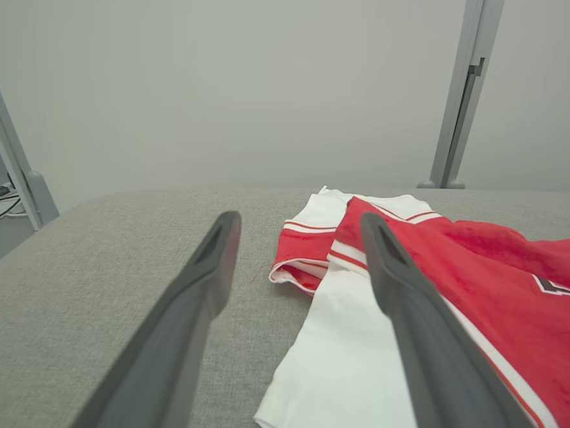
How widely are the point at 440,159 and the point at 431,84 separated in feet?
0.54

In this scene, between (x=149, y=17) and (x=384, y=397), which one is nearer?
(x=384, y=397)

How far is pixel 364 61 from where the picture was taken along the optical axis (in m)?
0.58

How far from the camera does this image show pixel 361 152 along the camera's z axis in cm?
67.6

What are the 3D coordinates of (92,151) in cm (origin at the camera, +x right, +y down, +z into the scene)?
(-44.9, -14.5, 75.9)

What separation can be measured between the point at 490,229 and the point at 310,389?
0.20 metres

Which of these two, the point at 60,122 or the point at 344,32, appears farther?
the point at 60,122

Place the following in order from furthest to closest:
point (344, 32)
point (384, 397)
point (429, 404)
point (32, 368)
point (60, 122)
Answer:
point (60, 122), point (344, 32), point (32, 368), point (384, 397), point (429, 404)

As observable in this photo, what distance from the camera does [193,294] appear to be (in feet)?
0.25

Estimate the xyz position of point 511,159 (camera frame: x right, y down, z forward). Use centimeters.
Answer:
(50.1, -11.9, 65.3)

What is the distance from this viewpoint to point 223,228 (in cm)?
9.4

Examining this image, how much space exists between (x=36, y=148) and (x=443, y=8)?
931 mm

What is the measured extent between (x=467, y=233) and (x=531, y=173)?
1.861ft

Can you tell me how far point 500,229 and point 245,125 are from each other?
1.766 feet

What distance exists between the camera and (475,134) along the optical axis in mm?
634

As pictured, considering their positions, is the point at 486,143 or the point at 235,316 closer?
the point at 235,316

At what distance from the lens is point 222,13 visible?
57.0 centimetres

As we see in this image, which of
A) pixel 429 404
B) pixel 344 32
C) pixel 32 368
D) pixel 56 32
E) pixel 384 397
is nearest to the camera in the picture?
pixel 429 404

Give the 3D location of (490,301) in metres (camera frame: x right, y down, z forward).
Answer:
(0.134, 0.057, 0.198)

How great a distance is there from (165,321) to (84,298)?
0.24 meters

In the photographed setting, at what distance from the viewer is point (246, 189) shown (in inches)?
17.12

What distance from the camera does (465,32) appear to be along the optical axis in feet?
1.76

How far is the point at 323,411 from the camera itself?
174 millimetres
